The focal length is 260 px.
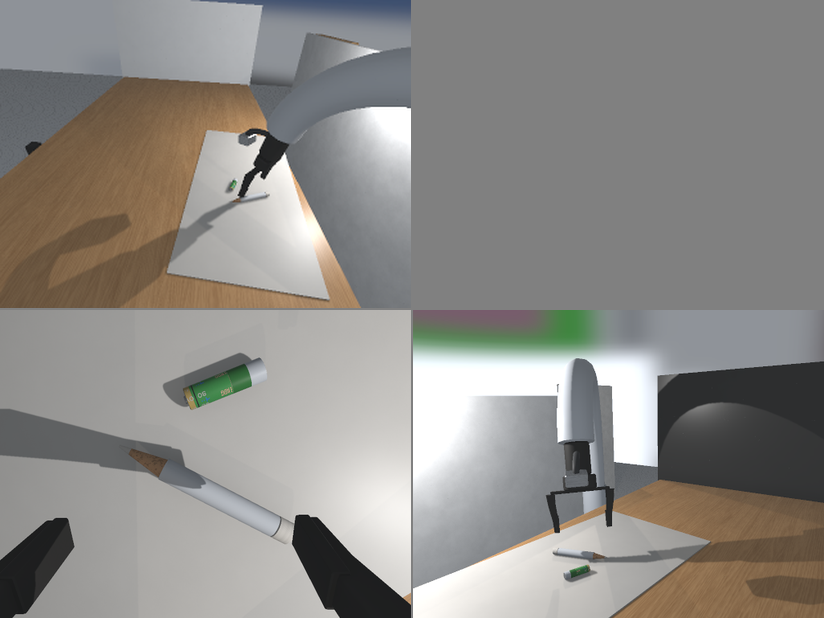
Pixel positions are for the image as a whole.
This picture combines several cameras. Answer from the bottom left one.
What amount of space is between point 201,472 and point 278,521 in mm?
60

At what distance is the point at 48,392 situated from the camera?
166 millimetres

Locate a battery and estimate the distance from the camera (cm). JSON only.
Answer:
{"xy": [225, 383], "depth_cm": 15.0}

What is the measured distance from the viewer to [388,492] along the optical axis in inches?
6.80

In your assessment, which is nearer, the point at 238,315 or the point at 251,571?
the point at 238,315

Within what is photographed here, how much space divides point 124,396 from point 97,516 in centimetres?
8.4

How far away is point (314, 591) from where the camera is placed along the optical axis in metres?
0.183

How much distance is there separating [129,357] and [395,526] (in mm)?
212

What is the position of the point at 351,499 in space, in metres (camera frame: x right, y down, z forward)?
(0.100, 0.024, 0.174)

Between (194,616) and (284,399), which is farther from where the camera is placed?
(194,616)

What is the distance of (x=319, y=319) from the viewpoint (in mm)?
158

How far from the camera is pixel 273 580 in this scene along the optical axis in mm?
182

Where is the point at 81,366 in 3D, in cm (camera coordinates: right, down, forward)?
(-7.9, -6.2, 16.3)

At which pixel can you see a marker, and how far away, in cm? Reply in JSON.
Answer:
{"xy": [216, 495], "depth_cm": 15.9}

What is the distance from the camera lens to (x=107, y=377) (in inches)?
6.46

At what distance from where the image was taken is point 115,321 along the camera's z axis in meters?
0.159

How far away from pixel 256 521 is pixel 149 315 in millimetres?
145

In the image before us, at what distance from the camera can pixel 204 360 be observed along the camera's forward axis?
0.162 metres
